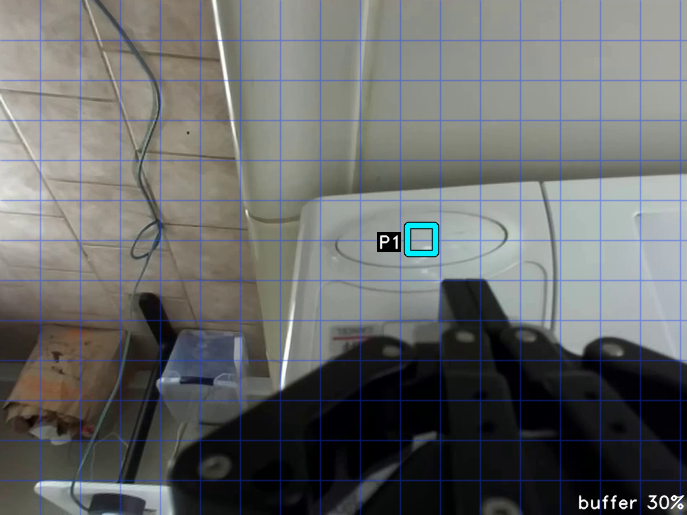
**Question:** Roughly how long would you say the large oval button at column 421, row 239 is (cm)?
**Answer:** ~6.5 cm

